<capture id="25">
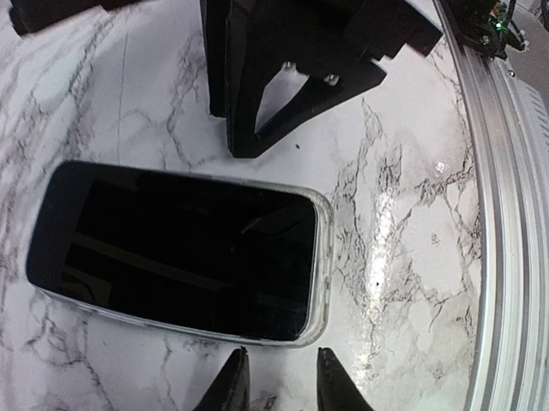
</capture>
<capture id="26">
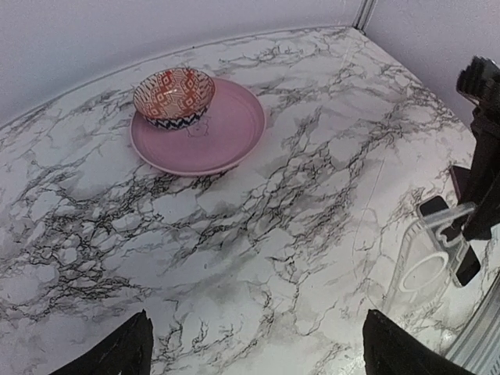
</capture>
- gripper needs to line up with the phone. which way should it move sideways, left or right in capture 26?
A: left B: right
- B
